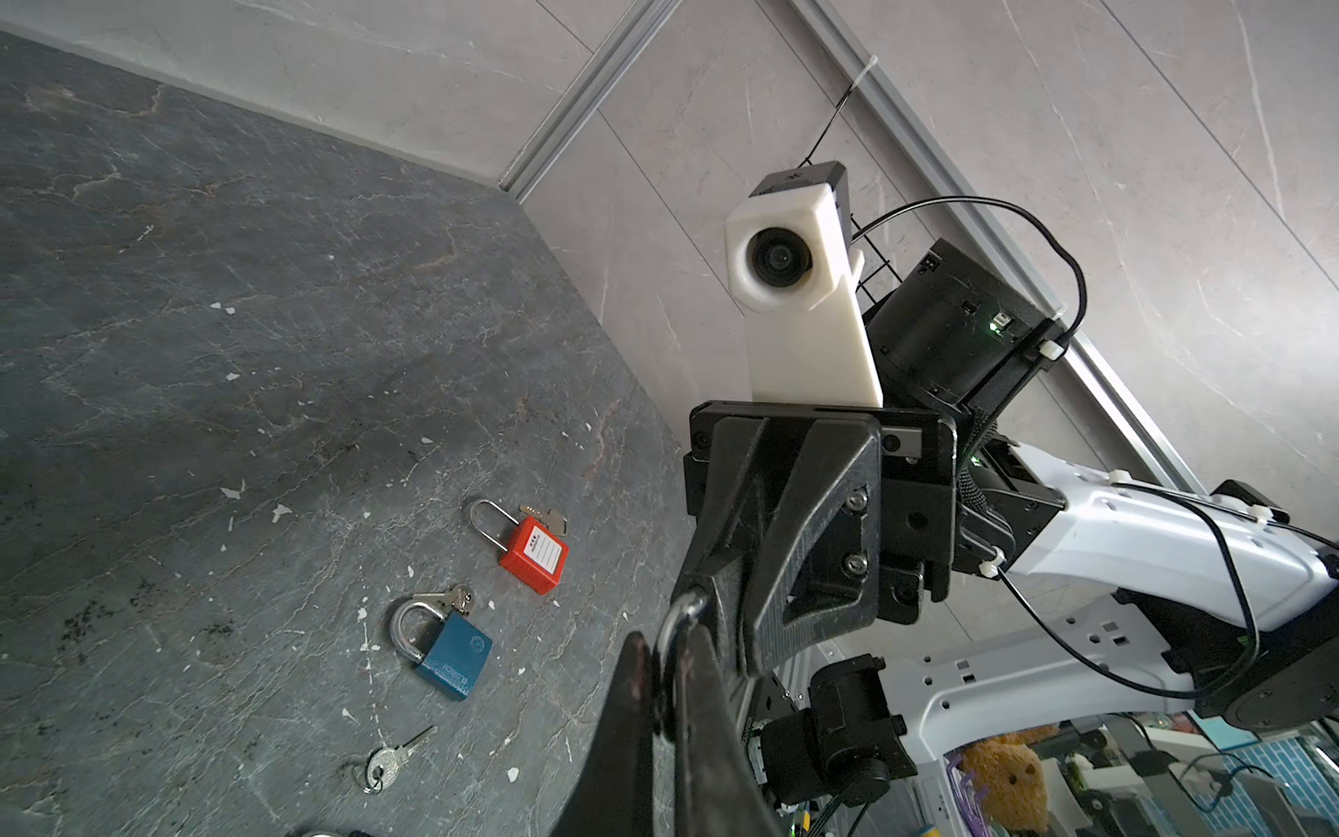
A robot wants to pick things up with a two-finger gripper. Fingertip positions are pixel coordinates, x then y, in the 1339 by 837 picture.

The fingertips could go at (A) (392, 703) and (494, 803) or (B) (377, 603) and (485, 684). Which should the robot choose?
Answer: B

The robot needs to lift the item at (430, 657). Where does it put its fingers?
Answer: [[402, 693], [459, 605]]

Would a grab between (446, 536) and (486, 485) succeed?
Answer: No

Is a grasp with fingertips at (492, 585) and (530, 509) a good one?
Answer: Yes

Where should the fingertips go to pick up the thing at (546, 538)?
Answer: [[498, 596], [527, 503]]

